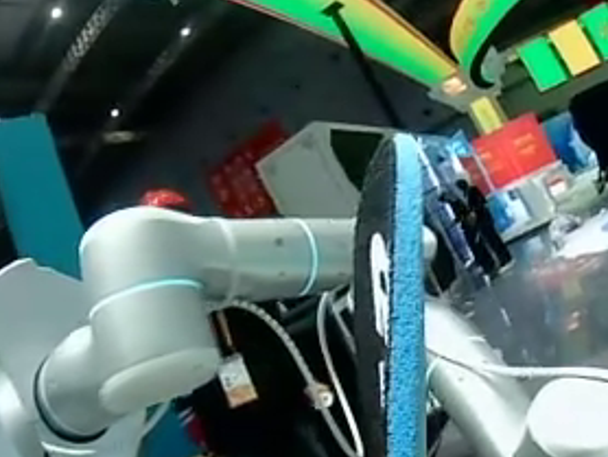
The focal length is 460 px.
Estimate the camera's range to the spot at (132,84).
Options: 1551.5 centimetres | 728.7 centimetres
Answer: 728.7 centimetres
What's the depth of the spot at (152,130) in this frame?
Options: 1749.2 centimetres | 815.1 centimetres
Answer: 815.1 centimetres
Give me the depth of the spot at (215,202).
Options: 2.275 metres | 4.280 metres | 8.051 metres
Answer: 8.051 metres
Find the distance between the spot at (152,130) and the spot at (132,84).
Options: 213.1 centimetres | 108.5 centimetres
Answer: 108.5 centimetres
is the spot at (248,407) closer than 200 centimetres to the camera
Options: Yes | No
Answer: Yes
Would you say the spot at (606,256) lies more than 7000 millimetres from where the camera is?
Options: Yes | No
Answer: No
